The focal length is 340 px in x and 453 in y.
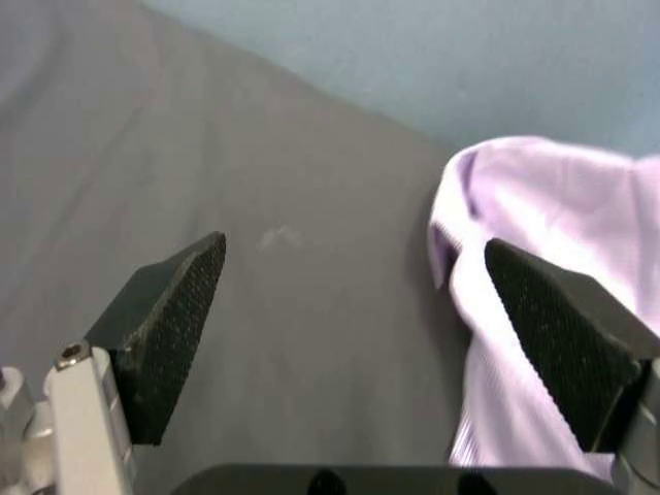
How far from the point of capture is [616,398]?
74mm

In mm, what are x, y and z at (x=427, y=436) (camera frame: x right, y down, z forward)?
(66, 92, 217)

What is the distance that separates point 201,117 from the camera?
27.8 cm

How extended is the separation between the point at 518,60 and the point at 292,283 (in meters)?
0.446

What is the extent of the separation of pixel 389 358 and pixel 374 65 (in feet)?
1.178

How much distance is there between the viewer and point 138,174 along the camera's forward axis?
224 mm

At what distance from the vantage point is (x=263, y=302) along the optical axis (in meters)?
0.217

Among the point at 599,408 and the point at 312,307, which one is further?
the point at 312,307

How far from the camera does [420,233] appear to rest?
1.050 feet

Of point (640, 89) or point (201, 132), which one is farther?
point (640, 89)

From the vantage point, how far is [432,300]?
0.280 m

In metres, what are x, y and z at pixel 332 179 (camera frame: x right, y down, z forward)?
(0.005, -0.048, 0.307)

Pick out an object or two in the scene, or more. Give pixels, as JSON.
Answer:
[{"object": "shirt", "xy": [506, 371]}]

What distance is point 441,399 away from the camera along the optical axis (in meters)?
0.235

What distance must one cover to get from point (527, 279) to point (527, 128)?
0.532m

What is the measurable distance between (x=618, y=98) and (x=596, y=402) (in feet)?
1.992

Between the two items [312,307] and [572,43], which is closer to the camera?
[312,307]

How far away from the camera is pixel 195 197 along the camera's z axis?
23.5cm
